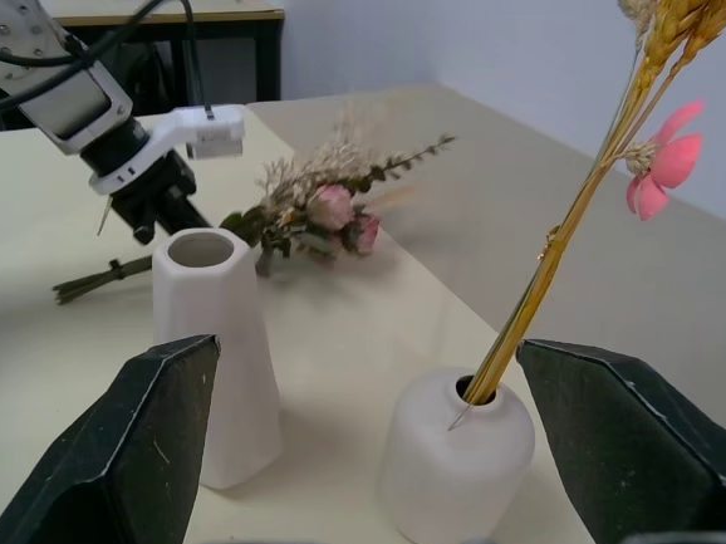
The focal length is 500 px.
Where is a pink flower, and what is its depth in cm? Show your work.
Pixel: (676, 156)
Edge pixels: (640, 216), (698, 101)
Apparent size = √((698 - 640)² + (216 - 101)²) = 129 px
Actual size ≈ 4.6 cm
Depth = focal length × actual size / apparent size = 500 × 4.6 / 129 = 17.8 cm
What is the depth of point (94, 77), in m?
0.32
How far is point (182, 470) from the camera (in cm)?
7.8
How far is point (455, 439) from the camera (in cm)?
22.7
